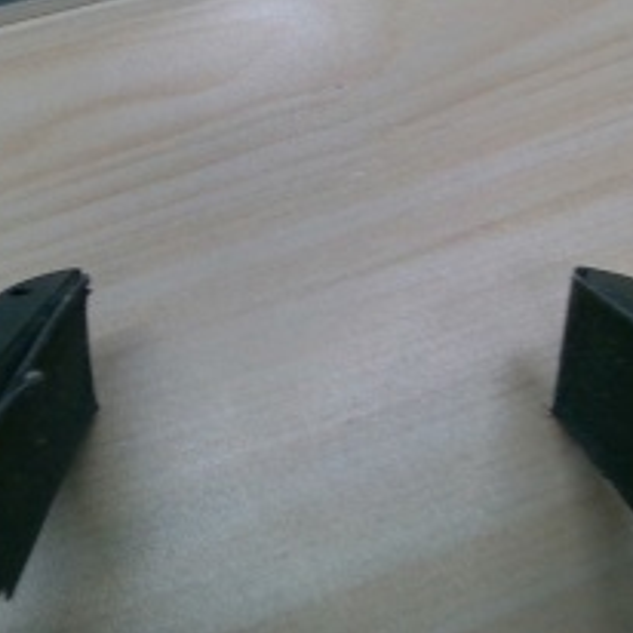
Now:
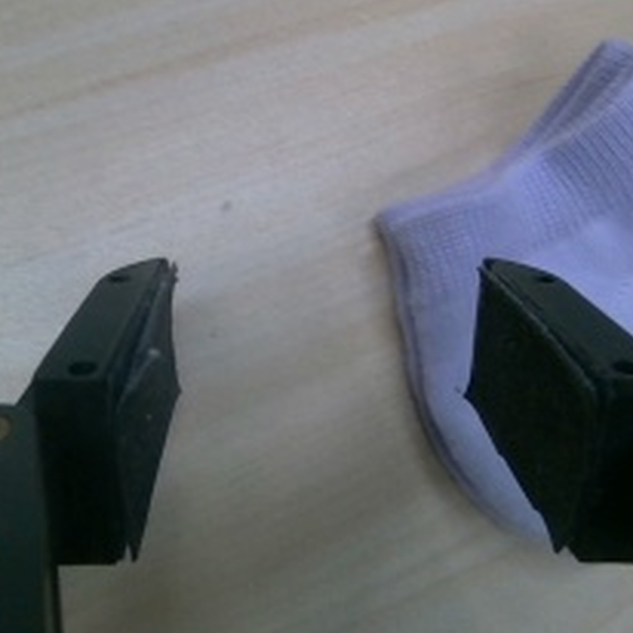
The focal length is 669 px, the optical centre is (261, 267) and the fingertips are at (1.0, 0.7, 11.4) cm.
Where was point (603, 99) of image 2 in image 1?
out of view
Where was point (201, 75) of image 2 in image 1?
[564, 221]
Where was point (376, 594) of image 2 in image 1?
out of view
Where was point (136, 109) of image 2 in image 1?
[499, 260]
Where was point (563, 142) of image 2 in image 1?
out of view
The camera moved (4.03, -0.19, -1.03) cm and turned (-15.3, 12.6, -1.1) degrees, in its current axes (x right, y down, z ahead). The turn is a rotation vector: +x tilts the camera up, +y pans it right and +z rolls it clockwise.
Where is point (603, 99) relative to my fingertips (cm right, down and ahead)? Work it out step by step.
Match in image 1: out of view, so can't triangulate
Estimated depth ≈ 14.2 cm
Right of the camera = (x − centre x) × depth ÷ focal length = (603 − 261) × 14.2 ÷ 669 = 7.3 cm
Down from the camera = (y − centre y) × depth ÷ focal length = (99 − 267) × 14.2 ÷ 669 = -3.6 cm
Offset = (right, down, depth) − fingertips = (7.3, -3.6, 14.2) − (1.0, 0.7, 11.4) = (6.3, -4.3, 2.8) cm
Between the fingers? no
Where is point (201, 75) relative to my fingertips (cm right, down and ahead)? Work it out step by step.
Match in image 1: (564, 221)
Lens distortion: small
With the camera's turn undone = (564, 221) rotated by (15.3, -12.6, 1.1) degrees = (413, 48)
Disparity in x = 413 − 201 = 212 px
Pixels from centre = 413 − 261 = 152 px
Depth = (focal length × move right − pixels from centre × move ahead) ÷ disparity = (669 × 4.03 − 152 × (-1.03)) ÷ 212 = (2696.07 − (-156.56)) ÷ 212 = 2852.63 ÷ 212 = 13.5 cm
Right of the camera = (x − centre x) × depth ÷ focal length = (201 − 261) × 13.5 ÷ 669 = -1.2 cm
Down from the camera = (y − centre y) × depth ÷ focal length = (75 − 267) × 13.5 ÷ 669 = -3.9 cm
Offset = (right, down, depth) − fingertips = (-1.2, -3.9, 13.5) − (1.0, 0.7, 11.4) = (-2.2, -4.6, 2.1) cm
Between the fingers? no
